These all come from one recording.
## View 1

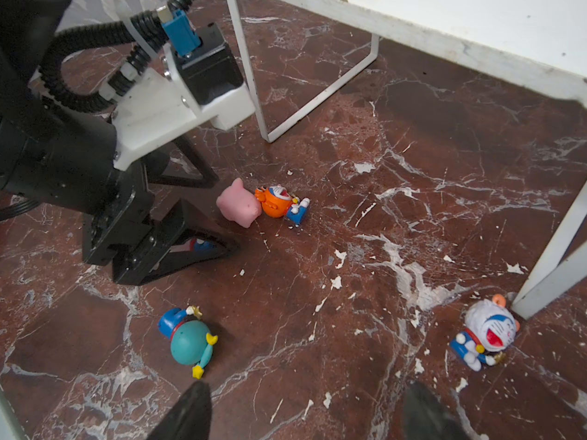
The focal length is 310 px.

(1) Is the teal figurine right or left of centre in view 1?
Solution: left
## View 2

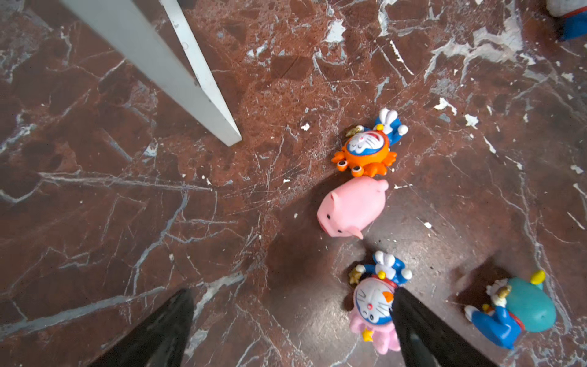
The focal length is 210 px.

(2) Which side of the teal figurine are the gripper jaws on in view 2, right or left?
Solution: left
